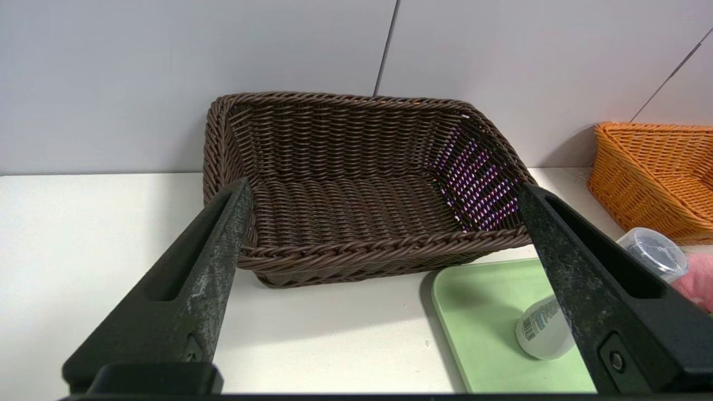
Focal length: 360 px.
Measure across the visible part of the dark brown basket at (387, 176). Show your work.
Physical span ≈ 18.8 cm
Edge pixels: (369, 97), (369, 277)
Apparent span = 277 - 97 = 180 px
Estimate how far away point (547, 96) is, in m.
0.45
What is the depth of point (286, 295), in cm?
32.7
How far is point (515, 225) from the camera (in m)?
0.35
